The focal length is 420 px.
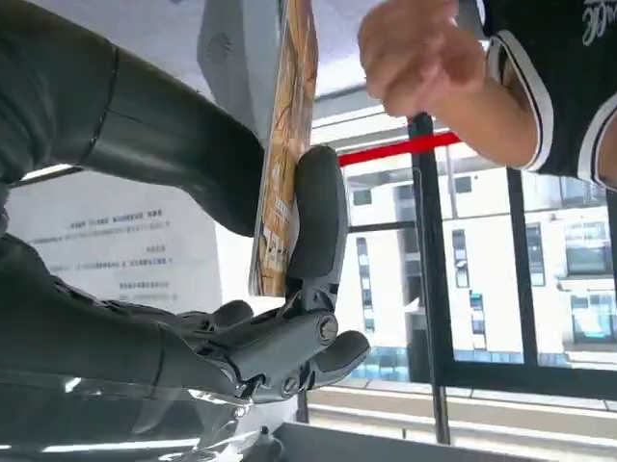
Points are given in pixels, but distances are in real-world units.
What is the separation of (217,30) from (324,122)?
2.653 meters

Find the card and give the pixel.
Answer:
(285,144)

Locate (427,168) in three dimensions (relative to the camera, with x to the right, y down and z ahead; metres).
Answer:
(0.971, -0.508, 3.440)

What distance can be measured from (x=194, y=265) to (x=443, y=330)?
2.125 m

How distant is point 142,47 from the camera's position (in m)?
2.368

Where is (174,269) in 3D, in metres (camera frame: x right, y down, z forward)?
(-1.149, 0.326, 3.527)

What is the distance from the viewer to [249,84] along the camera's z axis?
1.301 metres

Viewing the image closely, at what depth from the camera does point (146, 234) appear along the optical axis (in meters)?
3.633

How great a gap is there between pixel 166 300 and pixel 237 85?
105.60 inches

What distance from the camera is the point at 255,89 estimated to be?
132.3 cm

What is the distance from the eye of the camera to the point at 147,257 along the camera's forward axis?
363.3 cm

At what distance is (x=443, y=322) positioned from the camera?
3.422m

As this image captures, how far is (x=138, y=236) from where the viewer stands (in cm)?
366.7

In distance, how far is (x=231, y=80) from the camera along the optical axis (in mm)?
1325
